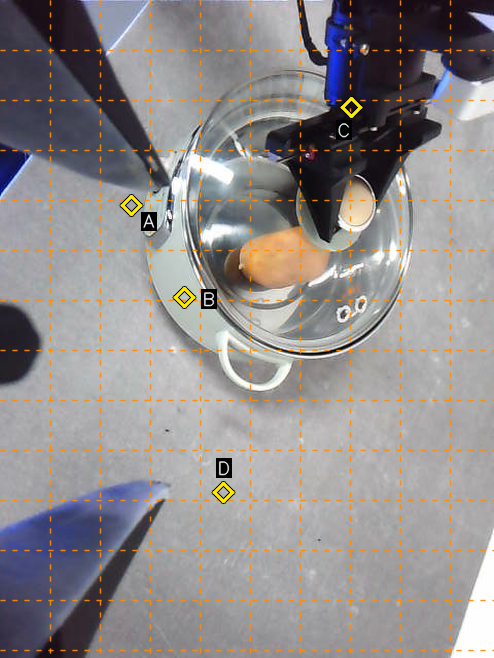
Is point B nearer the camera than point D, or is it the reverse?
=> Comparing point B with point D, the nearer to the camera is point B.
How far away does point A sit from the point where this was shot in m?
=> The distance between the lens and point A is 0.487 m.
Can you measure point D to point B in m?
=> The distance separating point D and point B is roughly 0.238 m.
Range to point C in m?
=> The camera is separated from point C by 0.337 m.
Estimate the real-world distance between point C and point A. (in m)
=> The 3D distance between point C and point A comes to 0.249 m.
